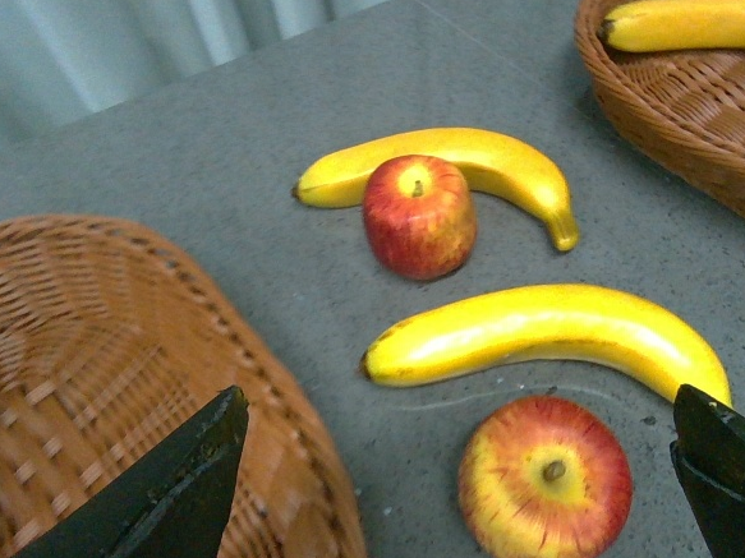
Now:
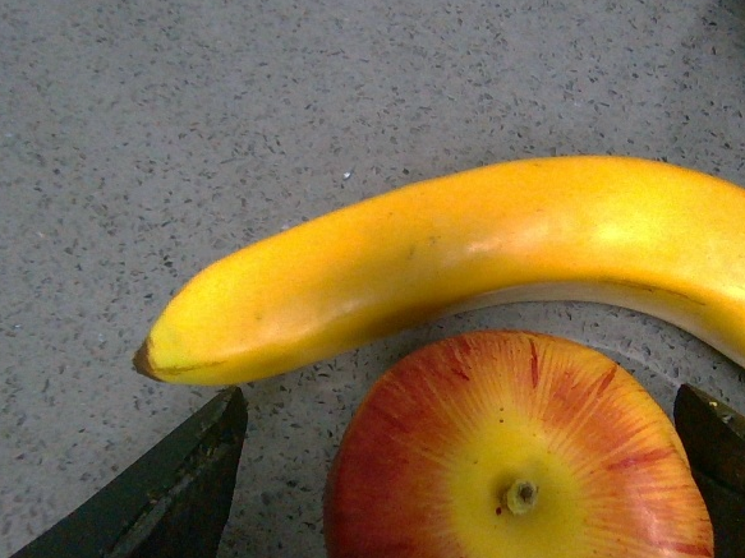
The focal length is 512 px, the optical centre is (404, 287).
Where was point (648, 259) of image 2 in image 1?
[472, 158]
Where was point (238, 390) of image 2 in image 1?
on the gripper
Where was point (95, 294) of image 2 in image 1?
[267, 186]
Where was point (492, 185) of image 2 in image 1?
[423, 137]
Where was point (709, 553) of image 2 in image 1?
on the gripper
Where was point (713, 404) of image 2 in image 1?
on the gripper
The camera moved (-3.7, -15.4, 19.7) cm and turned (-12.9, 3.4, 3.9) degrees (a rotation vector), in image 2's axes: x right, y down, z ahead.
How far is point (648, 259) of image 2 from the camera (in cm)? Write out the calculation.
Match in image 1: (472, 158)
Lens distortion: small
With the camera's turn undone = (472, 158) rotated by (12.9, -3.4, -3.9) degrees = (432, 23)
Shift in y = 23 - 259 = -236 px
Pixels from centre = 23 - 287 = -264 px
Depth = (focal length × move down - pixels from centre × move ahead) / shift = (512 × (-15.4) - (-264) × 19.7) / (-236) = (-7884.8 - (-5200.8)) / (-236) = -2684 / (-236) = 11.4 cm
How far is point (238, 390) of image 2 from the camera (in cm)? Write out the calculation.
Match in image 1: it moves with the camera, so can't triangulate
Depth ≈ 9.6 cm
